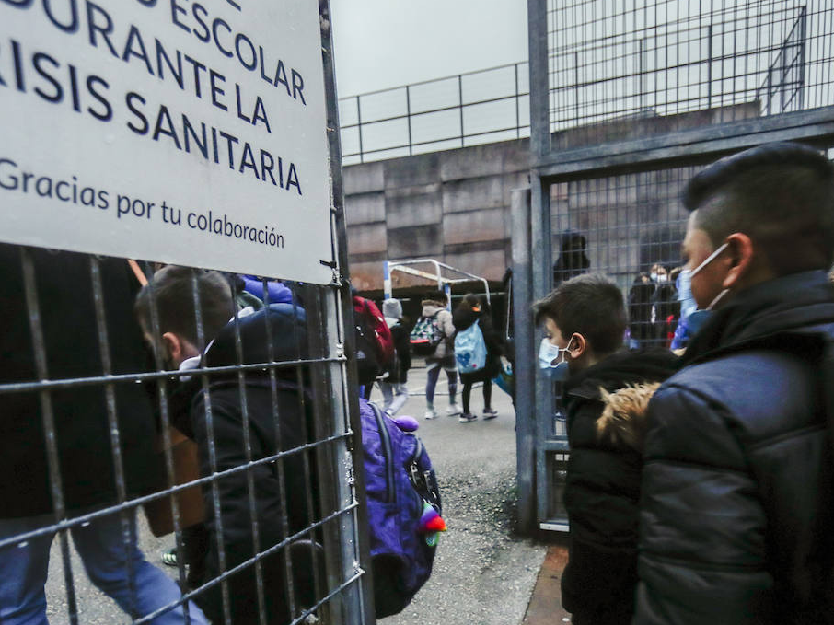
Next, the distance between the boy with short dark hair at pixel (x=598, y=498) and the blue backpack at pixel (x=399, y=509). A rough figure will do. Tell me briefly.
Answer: Looks like 0.5 m.
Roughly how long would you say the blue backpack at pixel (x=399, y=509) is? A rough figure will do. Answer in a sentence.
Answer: I'd put the blue backpack at pixel (x=399, y=509) at 0.5 m.
